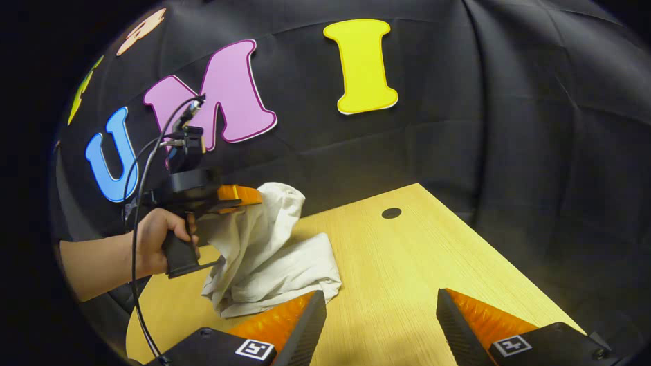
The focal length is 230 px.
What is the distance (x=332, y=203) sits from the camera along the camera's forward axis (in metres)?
0.724

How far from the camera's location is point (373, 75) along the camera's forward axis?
0.524 metres

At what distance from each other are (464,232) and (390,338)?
1.055 feet

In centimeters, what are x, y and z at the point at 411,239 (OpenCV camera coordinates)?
(19.8, 15.1, 47.3)

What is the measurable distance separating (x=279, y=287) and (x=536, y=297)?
1.611 feet

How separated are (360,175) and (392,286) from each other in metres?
0.410

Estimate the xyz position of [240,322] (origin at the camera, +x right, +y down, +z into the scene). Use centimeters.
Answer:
(-20.8, 32.9, 36.7)

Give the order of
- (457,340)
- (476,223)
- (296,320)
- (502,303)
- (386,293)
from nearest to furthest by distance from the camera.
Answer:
(457,340)
(296,320)
(502,303)
(386,293)
(476,223)

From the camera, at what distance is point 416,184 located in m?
0.731

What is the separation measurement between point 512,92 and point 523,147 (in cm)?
19.6

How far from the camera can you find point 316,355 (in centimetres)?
25.4

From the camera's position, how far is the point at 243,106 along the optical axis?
529 mm

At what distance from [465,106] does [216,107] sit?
72.9 centimetres

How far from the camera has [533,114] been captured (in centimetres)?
38.3

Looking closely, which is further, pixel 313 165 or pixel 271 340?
pixel 313 165

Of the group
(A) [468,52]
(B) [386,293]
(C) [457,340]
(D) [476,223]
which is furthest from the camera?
(D) [476,223]

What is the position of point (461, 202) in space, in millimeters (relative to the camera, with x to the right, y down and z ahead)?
(519, 80, 736)

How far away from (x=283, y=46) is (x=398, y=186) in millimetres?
612

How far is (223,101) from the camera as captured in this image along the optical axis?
0.510 m

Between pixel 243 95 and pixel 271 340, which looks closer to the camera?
pixel 271 340

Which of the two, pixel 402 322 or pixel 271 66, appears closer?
pixel 402 322

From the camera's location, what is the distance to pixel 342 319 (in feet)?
1.051

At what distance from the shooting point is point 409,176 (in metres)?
0.708
